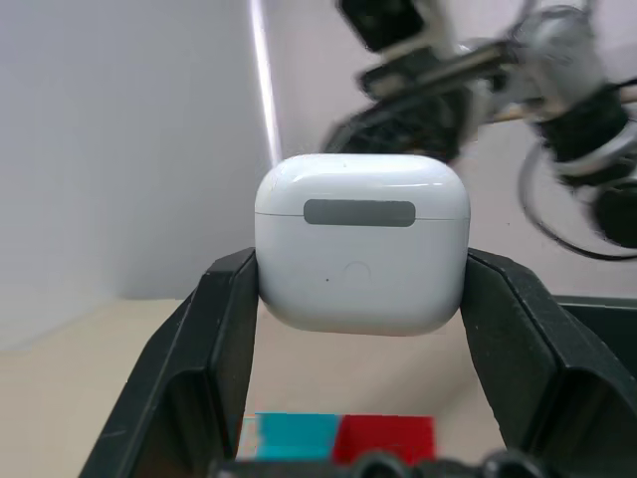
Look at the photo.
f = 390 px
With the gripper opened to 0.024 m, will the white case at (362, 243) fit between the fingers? No
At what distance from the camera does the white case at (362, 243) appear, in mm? 89 mm
